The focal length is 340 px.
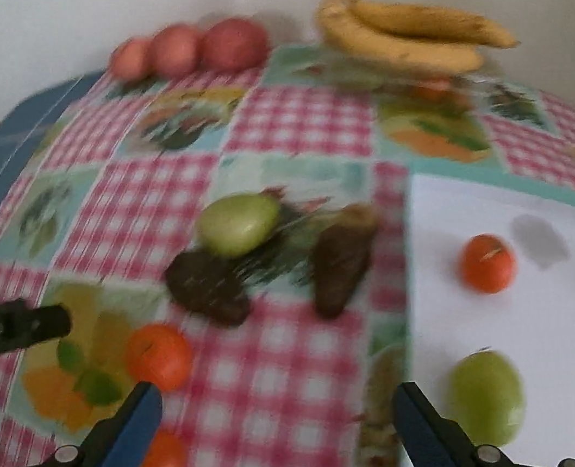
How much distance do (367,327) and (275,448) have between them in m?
0.084

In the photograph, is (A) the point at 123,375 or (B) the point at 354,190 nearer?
(A) the point at 123,375

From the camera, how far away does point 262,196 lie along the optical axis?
209 millimetres

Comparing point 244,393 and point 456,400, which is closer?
point 456,400

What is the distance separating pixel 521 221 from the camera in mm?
209

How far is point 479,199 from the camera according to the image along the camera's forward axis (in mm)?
220

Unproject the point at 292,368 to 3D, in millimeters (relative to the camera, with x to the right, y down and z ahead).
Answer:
(3, 73, 170)

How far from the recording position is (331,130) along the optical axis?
0.278 meters

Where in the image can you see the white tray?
[564, 326]

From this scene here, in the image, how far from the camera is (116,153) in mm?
302

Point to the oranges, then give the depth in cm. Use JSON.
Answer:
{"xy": [159, 358], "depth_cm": 15.0}

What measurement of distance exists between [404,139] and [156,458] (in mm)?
286

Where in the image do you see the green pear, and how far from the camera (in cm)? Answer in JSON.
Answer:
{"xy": [241, 225], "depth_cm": 19.5}

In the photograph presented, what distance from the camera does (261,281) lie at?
8.05 inches

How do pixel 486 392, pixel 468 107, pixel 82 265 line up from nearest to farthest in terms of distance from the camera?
pixel 486 392 → pixel 82 265 → pixel 468 107

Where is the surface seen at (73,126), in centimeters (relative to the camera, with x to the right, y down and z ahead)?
(-27.5, -15.6, 36.0)

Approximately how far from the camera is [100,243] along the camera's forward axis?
0.237m

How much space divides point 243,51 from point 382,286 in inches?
12.32

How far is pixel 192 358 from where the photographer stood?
0.178 meters

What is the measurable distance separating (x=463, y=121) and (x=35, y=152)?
20.06 inches
